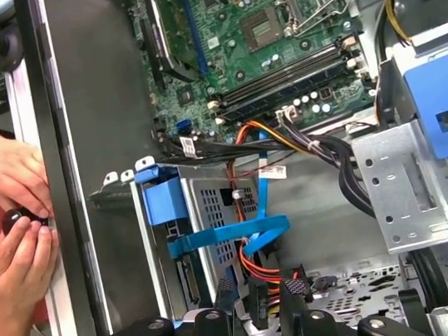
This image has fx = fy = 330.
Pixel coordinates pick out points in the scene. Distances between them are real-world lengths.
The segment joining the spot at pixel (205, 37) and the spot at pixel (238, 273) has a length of 26.9 cm.
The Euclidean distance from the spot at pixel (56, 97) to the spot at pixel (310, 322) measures 25.4 cm.
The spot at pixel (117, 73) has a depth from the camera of 36.9 cm.
